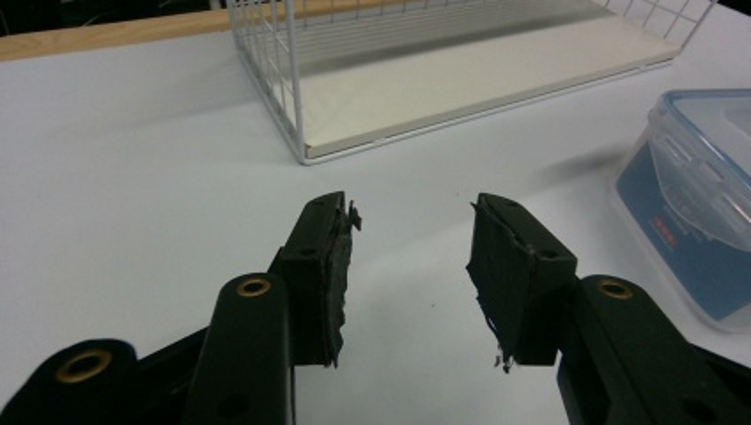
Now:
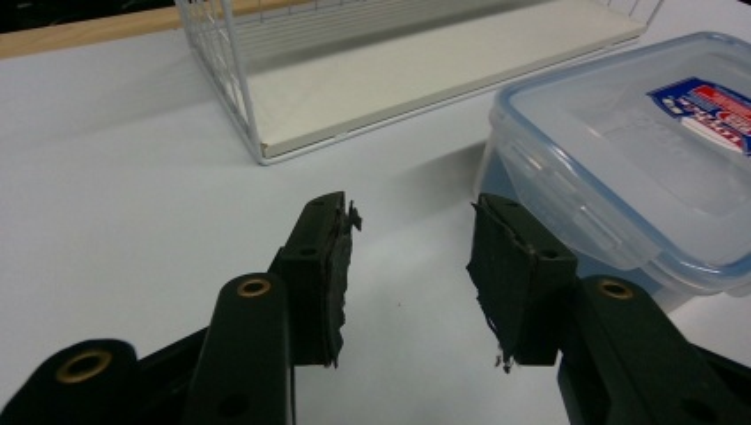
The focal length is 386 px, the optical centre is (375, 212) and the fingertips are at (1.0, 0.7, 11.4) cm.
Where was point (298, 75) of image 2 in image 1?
[340, 80]
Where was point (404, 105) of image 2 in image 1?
[440, 115]
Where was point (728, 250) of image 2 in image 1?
out of view
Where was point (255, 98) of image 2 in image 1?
[303, 100]
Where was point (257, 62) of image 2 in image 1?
[302, 67]
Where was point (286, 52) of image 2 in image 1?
[328, 58]
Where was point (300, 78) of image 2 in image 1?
[342, 84]
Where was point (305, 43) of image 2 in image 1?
[347, 50]
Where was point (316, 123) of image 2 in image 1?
[356, 127]
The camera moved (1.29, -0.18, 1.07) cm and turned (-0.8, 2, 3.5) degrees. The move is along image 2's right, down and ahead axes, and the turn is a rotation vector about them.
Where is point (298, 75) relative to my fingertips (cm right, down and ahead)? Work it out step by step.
Same point in image 1: (340, 80)
Lens distortion: small
Corrected for the turn = (340, 80) rotated by (0.8, -2, -3.5) degrees = (318, 76)
Shift in x = 318 − 298 = 20 px
Pixels from centre = 318 − 375 = -57 px
Depth = (focal length × move right − pixels from centre × move ahead) ÷ shift = (386 × 1.29 − (-57) × 1.07) ÷ 20 = (497.94 − (-60.99)) ÷ 20 = 558.93 ÷ 20 = 27.9 cm
Right of the camera = (x − centre x) × depth ÷ focal length = (298 − 375) × 27.9 ÷ 386 = -5.6 cm
Down from the camera = (y − centre y) × depth ÷ focal length = (75 − 212) × 27.9 ÷ 386 = -9.9 cm
From the fingertips = (right, down, depth) − fingertips = (-5.6, -9.9, 27.9) − (1.0, 0.7, 11.4) = (-6.6, -10.6, 16.5) cm
Between the fingers? no
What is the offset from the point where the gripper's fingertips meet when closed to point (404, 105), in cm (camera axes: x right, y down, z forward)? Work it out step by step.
Same point in image 1: (440, 115)
Lens distortion: small
Corrected for the turn = (440, 115) rotated by (0.8, -2, -3.5) degrees = (420, 106)
Shift in x = 420 − 404 = 16 px
Pixels from centre = 420 − 375 = 45 px
Depth = (focal length × move right − pixels from centre × move ahead) ÷ shift = (386 × 1.29 − 45 × 1.07) ÷ 16 = (497.94 − 48.15) ÷ 16 = 449.79 ÷ 16 = 28.1 cm
Right of the camera = (x − centre x) × depth ÷ focal length = (404 − 375) × 28.1 ÷ 386 = 2.1 cm
Down from the camera = (y − centre y) × depth ÷ focal length = (105 − 212) × 28.1 ÷ 386 = -7.8 cm
From the fingertips = (right, down, depth) − fingertips = (2.1, -7.8, 28.1) − (1.0, 0.7, 11.4) = (1.1, -8.5, 16.7) cm
Between the fingers? no
